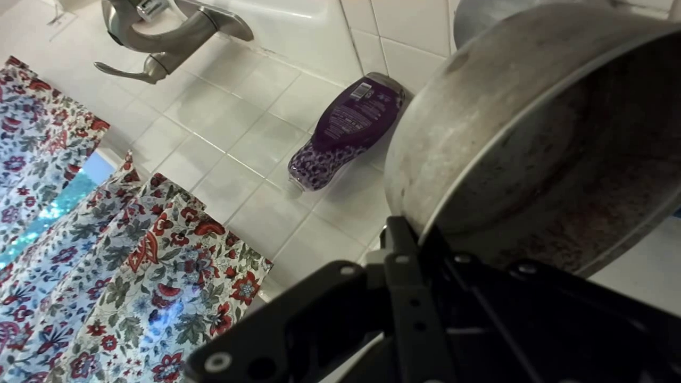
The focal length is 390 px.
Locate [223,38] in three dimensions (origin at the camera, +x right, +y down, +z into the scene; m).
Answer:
(-0.270, -0.350, 0.874)

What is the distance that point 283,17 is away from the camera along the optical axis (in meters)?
0.648

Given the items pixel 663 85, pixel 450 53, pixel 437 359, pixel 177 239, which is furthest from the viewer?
pixel 177 239

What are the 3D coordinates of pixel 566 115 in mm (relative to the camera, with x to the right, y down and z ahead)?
(112, -40, 195)

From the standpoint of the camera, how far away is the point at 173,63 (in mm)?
774

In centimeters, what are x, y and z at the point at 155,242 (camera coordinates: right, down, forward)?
(-25.1, 6.4, 52.1)

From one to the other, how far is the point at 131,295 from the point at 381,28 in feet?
1.582

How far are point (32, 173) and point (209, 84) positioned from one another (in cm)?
37.2

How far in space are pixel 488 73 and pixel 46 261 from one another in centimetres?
72.7

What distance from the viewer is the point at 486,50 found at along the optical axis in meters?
0.131

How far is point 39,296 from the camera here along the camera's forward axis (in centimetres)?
61.5

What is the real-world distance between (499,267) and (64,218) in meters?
0.707

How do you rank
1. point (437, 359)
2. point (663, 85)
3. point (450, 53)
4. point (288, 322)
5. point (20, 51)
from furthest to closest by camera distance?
point (20, 51)
point (450, 53)
point (663, 85)
point (288, 322)
point (437, 359)

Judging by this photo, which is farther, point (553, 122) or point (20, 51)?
point (20, 51)

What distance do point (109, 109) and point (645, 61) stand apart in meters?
0.964

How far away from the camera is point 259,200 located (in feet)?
2.104

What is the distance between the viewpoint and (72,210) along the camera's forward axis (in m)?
0.651

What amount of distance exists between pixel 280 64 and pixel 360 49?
25.1 centimetres

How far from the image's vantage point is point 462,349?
0.089 metres

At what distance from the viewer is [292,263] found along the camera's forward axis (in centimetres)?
57.0

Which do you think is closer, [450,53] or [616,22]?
[616,22]

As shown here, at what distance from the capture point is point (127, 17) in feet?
1.933

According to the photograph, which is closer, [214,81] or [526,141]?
[526,141]
